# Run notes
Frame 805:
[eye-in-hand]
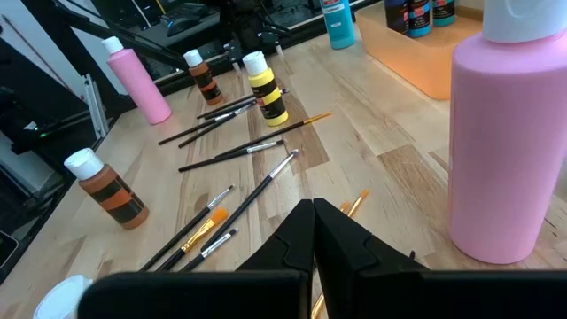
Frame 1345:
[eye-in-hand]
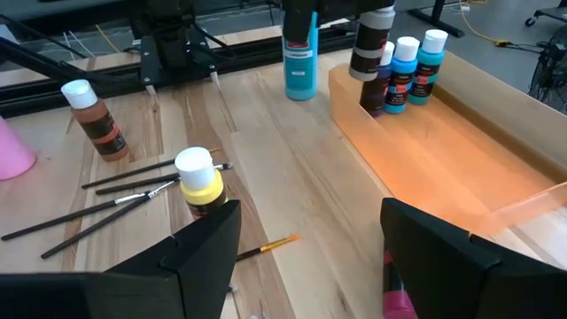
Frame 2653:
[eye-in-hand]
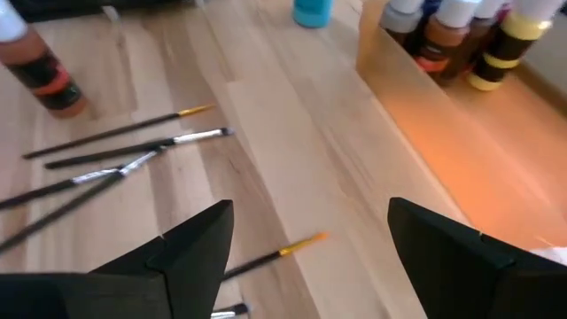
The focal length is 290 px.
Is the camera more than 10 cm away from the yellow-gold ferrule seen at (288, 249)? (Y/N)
Y

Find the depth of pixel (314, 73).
31.8 cm

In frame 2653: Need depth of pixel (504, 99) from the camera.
30.9 cm

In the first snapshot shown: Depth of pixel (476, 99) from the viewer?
12.7 cm

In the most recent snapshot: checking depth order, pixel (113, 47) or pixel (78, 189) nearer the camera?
Pixel (78, 189)

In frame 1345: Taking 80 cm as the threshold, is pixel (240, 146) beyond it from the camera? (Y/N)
N

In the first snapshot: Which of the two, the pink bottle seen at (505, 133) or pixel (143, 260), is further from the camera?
Pixel (143, 260)

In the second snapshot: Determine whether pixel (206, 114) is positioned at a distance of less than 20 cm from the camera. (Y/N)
N

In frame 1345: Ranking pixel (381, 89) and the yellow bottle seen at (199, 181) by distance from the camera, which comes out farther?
Pixel (381, 89)

